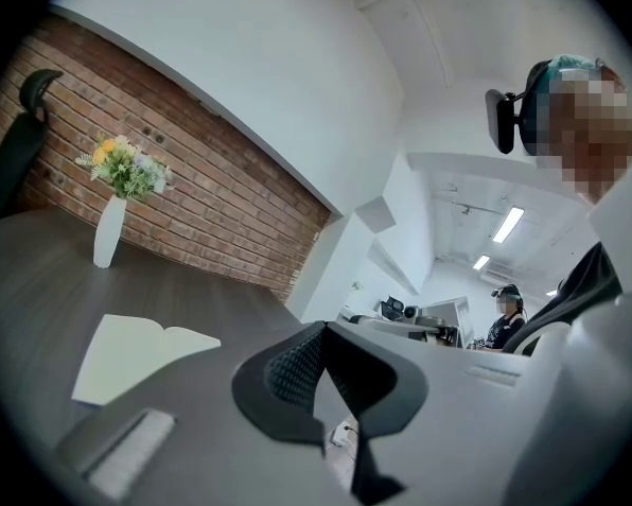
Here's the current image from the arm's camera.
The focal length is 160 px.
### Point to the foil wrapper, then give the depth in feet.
not in view

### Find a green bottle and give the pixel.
not found

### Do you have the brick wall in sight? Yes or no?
yes

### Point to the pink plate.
not in frame

